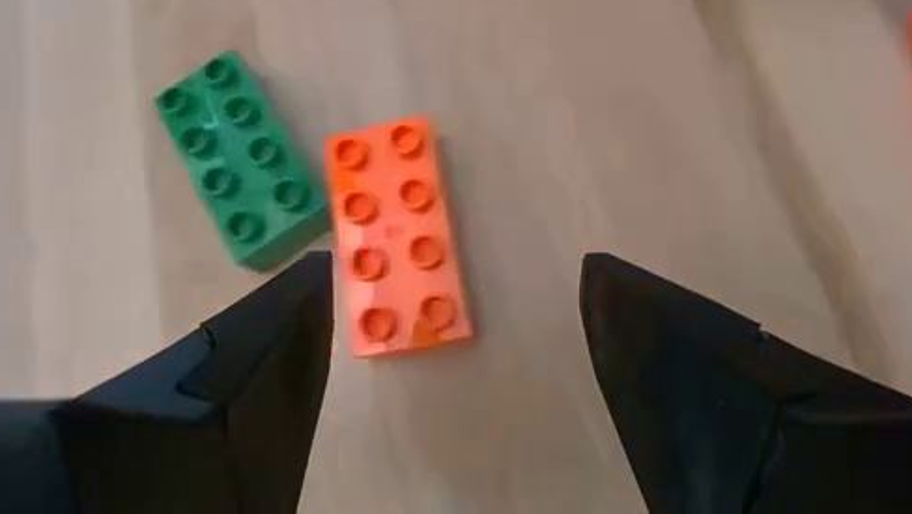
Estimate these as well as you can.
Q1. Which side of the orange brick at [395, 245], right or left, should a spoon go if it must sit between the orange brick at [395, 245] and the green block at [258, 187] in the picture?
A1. Left.

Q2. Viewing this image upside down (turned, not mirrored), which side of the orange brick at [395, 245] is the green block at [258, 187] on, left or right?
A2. Right.

